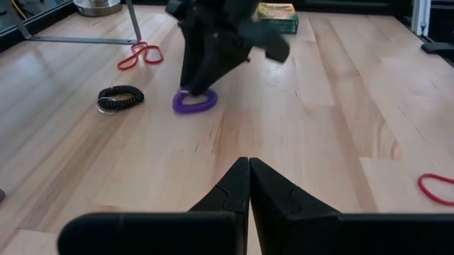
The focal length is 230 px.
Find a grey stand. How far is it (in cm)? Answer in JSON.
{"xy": [29, 36], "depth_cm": 41.4}
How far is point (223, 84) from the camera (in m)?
0.31
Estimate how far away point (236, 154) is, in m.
0.23
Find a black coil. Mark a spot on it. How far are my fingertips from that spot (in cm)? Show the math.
Where the fingertips would meet: at (250, 169), depth ≈ 11.0 cm
Black coil: at (109, 105), depth ≈ 26.7 cm
Forward = object depth − fingertip depth = 26.7 − 11.0 = 15.7 cm
Right of the fingertips ≈ -14.9 cm
Down from the fingertips ≈ -4.8 cm
Total distance = √(forward² + right² + down²) = √(15.7² + (-14.9)² + (-4.8)²) = 22.2 cm
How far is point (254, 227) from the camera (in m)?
0.17
